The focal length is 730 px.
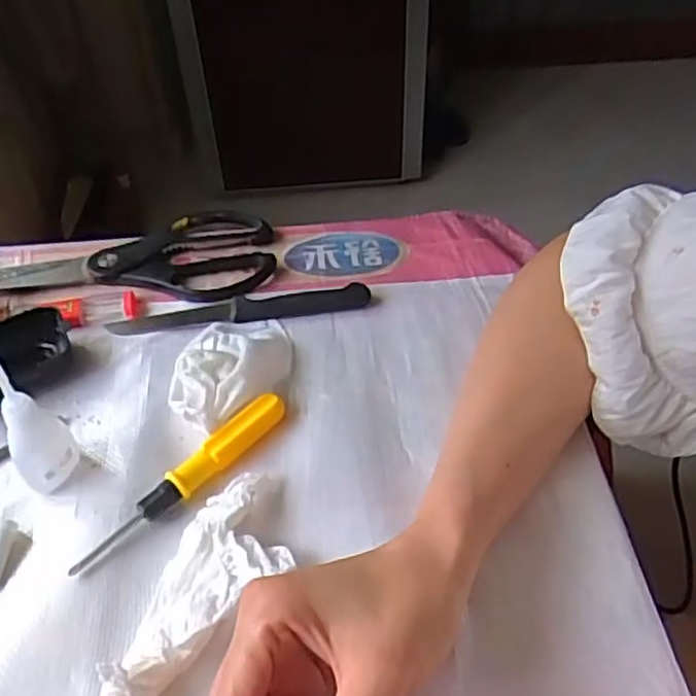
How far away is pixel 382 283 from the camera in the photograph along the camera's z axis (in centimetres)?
53.4

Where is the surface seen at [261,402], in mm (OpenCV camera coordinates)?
(-52, 32, 434)

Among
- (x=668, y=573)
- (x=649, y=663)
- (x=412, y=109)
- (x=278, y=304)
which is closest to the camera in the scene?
(x=649, y=663)

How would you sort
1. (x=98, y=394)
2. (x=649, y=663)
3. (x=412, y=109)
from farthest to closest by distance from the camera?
1. (x=412, y=109)
2. (x=98, y=394)
3. (x=649, y=663)

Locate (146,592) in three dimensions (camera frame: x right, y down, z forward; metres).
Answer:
(-0.101, 0.122, 0.365)

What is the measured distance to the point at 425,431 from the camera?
0.435m

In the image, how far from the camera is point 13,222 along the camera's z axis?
5.722 feet

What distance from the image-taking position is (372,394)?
1.502 ft

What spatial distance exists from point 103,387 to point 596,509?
30.3cm

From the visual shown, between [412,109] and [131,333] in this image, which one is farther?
[412,109]

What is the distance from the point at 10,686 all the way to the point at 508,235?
0.455m

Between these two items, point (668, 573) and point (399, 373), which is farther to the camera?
point (668, 573)

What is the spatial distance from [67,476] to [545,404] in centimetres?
27.0

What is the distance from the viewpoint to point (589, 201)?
2.710 m

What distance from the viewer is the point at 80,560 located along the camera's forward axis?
14.87 inches

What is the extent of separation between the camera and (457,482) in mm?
348

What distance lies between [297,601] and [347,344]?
0.223m

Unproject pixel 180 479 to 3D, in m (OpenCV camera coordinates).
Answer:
(-0.092, 0.072, 0.401)

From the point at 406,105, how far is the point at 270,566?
2.475 meters

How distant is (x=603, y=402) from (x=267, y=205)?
1.645 m

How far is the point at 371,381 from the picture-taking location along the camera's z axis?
46.5cm

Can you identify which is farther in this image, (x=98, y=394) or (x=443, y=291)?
(x=443, y=291)

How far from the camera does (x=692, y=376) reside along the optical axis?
0.383 meters
